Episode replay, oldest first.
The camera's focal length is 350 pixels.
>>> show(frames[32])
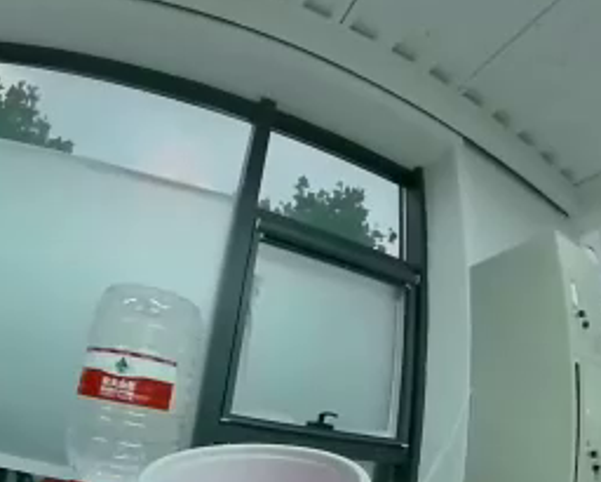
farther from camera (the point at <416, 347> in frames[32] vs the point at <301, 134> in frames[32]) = point at <301, 134> in frames[32]
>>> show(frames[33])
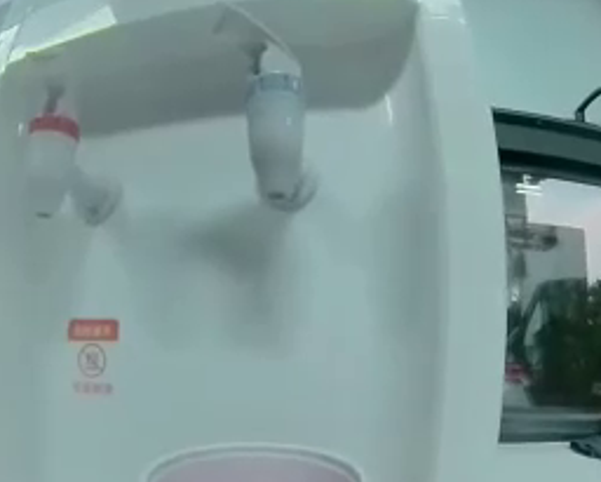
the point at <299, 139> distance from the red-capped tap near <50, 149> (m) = 0.11
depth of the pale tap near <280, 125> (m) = 0.14
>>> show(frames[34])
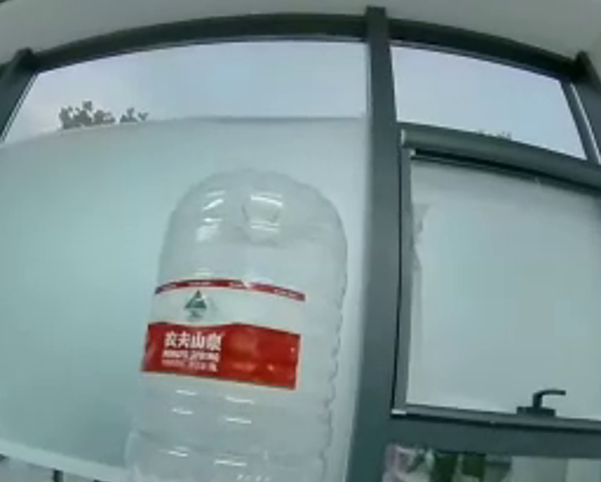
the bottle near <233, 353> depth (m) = 0.30
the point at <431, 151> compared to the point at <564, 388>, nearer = point at <564, 388>
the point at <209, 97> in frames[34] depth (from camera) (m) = 1.31
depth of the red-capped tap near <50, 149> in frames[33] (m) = 0.14
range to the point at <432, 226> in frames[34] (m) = 1.01
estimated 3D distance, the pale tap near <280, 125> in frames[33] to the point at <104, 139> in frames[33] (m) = 0.13
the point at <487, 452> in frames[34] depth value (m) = 0.71
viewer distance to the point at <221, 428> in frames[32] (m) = 1.03
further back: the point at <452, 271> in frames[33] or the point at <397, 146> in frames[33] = point at <397, 146> in frames[33]
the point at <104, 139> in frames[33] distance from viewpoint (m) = 0.20
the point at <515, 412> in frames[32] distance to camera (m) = 1.01
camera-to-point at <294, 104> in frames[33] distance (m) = 0.14
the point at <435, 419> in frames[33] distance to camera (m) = 0.13
